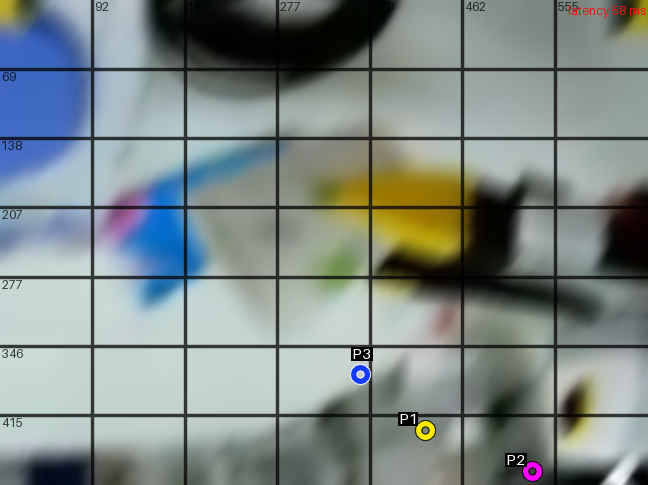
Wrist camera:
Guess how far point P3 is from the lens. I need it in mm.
880
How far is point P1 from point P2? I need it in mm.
2100
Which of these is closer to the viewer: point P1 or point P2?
point P1
